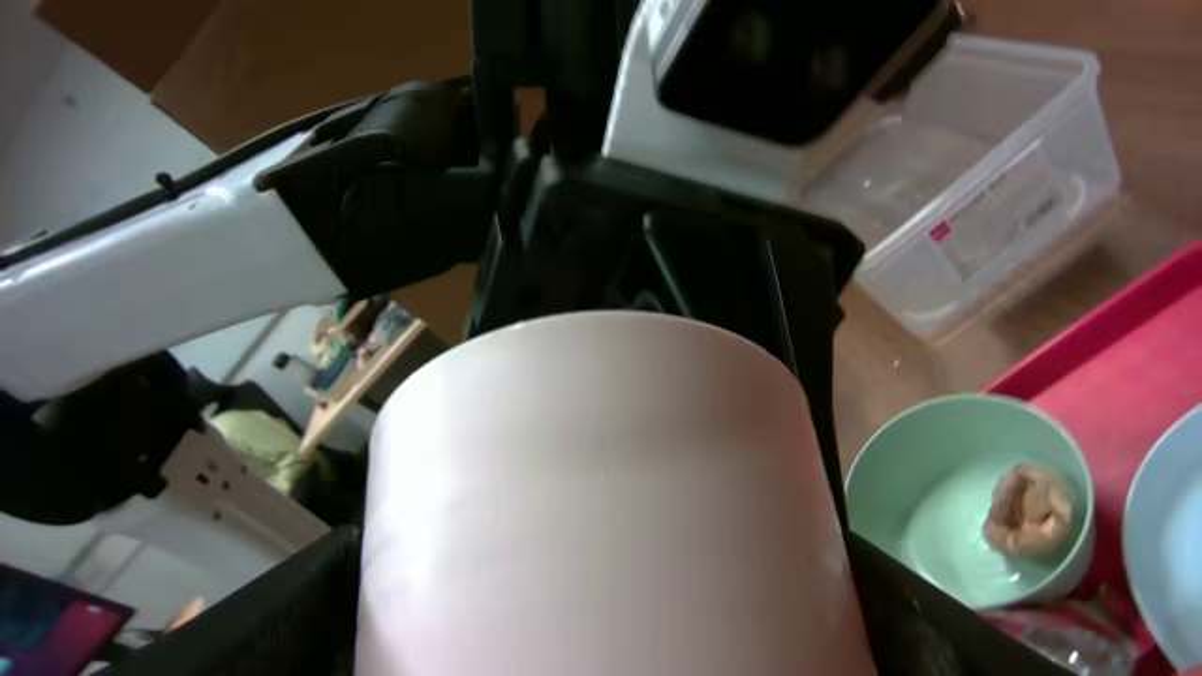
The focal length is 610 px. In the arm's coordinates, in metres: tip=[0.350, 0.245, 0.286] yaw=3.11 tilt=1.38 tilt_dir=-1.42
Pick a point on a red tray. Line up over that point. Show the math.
Red tray: at (1112, 378)
Going straight down, the gripper lands at: (593, 559)
Error right in the picture ≈ 0.114 m
Error up in the picture ≈ 0.194 m
Picture right, in the arm's axes = (cos(yaw), sin(yaw)) = (cos(3.11), sin(3.11)) = (-1.000, 0.032)
Picture up, in the arm's axes = (-sin(yaw), cos(yaw)) = (-0.032, -1.000)
Move = error right · picture right + error up · picture up = 0.114 · (-1.000, 0.032) + 0.194 · (-0.032, -1.000) = (-0.120, -0.190) m
New position = tip + move = (0.350, 0.245) + (-0.120, -0.190) = (0.230, 0.055) m
Distance to move = √((-0.120)² + (-0.190)²) = 0.225 m
Already lined up (within 0.02 m)? 0.225 ≥ 0.02, so no
